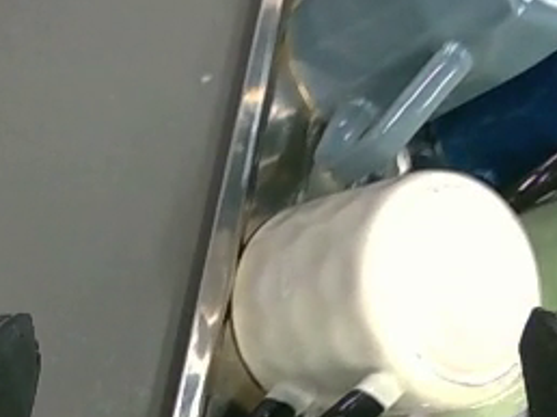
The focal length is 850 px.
If the cream mug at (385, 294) were slid straight up to the top edge of the photo, would it still be in the left half?
no
Suppose the robot wants the cream mug to leave its view as fast as possible. Should it rotate the camera right or left?
left
